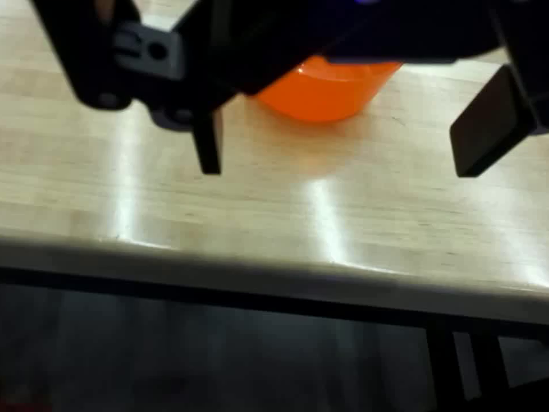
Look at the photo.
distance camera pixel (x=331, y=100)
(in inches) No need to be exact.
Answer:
Close to 9 in.
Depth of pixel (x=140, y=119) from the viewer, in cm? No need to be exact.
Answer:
The depth is 22 cm.
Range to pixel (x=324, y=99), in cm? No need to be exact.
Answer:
The depth is 23 cm.
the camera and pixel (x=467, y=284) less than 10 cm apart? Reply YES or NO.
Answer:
NO
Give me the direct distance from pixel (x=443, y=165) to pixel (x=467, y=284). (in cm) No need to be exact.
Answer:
About 7 cm.
